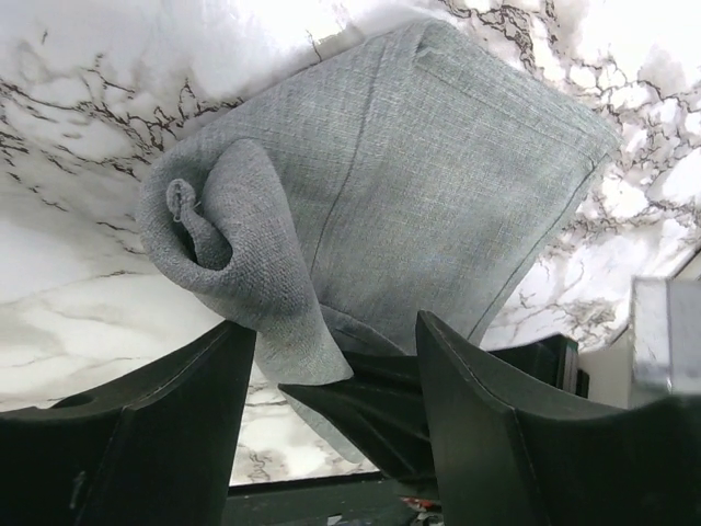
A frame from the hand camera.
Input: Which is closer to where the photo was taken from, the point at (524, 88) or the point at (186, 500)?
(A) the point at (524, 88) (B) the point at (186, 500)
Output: B
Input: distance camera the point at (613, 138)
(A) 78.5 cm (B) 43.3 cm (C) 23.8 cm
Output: C
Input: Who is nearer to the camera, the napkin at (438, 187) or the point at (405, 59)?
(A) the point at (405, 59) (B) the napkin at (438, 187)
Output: A
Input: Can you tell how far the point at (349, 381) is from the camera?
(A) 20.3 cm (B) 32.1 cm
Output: A
